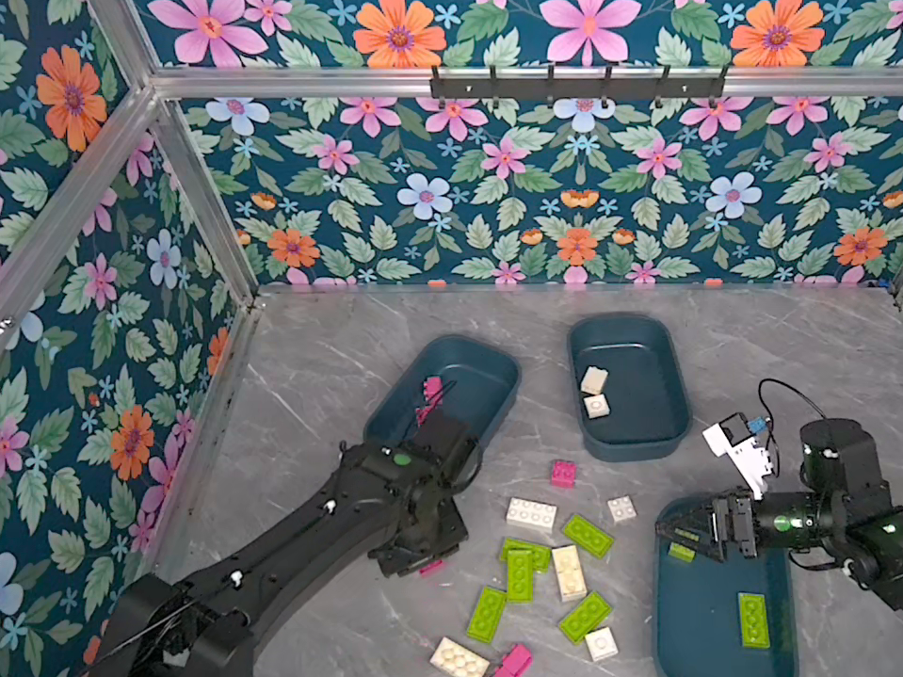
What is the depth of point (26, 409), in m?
0.761
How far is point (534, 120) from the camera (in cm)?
101.3
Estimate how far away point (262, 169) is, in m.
1.073
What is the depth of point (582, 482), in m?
0.988
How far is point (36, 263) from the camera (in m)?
0.718
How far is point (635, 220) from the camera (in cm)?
115.5
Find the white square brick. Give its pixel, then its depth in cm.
(594, 378), 108.0 cm
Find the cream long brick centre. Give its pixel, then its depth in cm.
(569, 571), 89.7 cm
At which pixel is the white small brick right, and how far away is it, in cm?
(621, 509), 94.8 cm
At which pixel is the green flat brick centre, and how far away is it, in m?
(541, 556), 0.912 m
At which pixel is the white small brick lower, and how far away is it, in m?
(602, 644), 0.840 m
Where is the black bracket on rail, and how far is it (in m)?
(491, 87), 0.934 m
